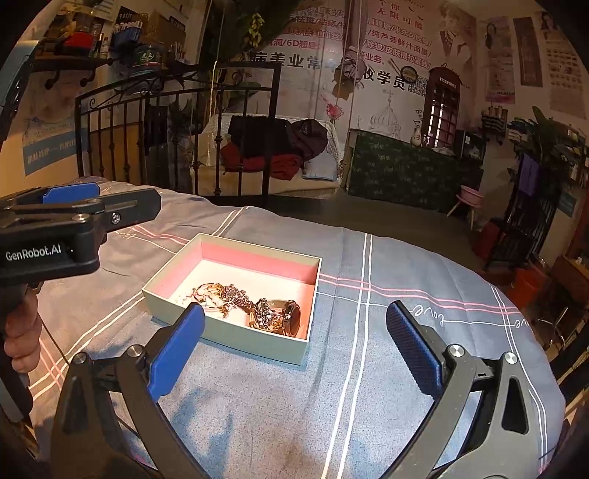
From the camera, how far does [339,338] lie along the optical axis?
259 mm

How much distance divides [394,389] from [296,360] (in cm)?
11.8

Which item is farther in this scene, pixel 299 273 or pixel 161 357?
pixel 299 273

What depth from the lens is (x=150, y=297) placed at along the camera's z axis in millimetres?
220

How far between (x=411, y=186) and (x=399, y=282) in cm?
242.9

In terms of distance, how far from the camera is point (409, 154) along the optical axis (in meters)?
2.210

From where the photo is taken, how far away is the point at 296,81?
7.291 feet

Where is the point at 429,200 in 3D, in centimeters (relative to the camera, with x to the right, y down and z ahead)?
(167.0, -46.0, 242.0)

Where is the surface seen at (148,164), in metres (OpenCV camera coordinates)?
(-0.984, -0.497, 1.241)

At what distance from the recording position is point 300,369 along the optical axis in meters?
0.218

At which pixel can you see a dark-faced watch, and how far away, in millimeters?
(293, 317), 253 millimeters

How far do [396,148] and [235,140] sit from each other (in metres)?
1.712

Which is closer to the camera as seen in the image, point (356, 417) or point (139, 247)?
point (356, 417)

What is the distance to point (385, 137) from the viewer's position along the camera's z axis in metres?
2.154

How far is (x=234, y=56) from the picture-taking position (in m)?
1.627

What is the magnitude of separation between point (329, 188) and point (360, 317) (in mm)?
1323

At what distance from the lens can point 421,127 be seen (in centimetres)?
238.2

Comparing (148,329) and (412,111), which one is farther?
(412,111)
